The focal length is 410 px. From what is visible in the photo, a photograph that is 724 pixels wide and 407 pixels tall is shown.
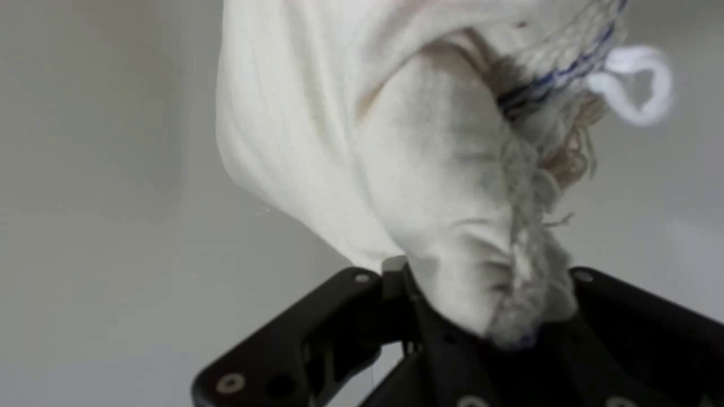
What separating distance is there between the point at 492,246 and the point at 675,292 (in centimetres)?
59.2

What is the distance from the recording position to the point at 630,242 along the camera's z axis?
1.916ft

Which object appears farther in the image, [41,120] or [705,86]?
[705,86]

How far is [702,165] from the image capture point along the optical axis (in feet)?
1.836

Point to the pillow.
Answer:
(317,135)

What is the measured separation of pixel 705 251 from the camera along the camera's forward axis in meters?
0.534

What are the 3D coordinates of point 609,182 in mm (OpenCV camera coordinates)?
(364, -33, 619)

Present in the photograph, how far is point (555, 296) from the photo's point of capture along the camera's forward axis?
0.101m

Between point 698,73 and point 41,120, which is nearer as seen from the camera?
point 41,120

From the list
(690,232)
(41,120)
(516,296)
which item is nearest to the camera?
(516,296)

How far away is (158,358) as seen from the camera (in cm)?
53.0

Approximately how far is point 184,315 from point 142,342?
59mm

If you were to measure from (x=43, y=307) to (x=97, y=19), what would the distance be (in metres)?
0.329

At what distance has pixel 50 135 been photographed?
447mm

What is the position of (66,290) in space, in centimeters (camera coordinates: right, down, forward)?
(-35.0, 10.0, 48.6)

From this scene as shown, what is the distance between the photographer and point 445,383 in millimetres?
74

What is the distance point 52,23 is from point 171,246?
0.266 metres

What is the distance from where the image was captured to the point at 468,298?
0.093 m
